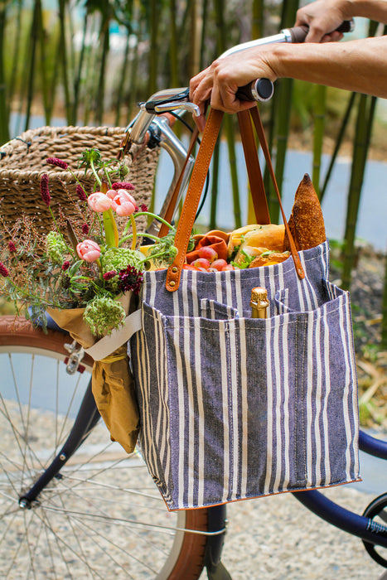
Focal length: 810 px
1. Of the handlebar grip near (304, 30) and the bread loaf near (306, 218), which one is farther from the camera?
handlebar grip
